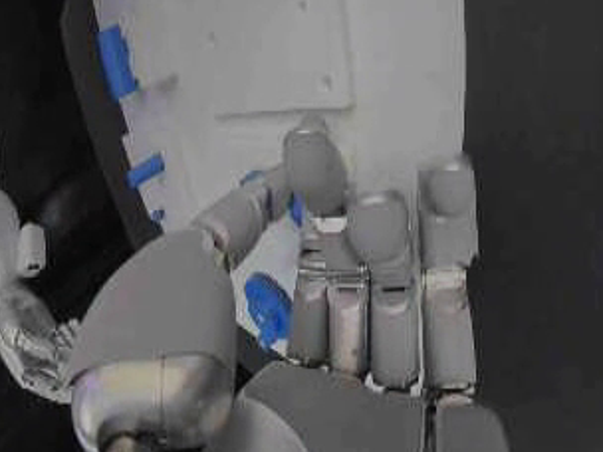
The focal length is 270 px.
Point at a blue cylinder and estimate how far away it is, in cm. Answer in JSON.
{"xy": [114, 64], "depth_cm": 22.7}
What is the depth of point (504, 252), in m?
0.104
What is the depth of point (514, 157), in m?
0.086
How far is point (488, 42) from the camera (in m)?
0.077
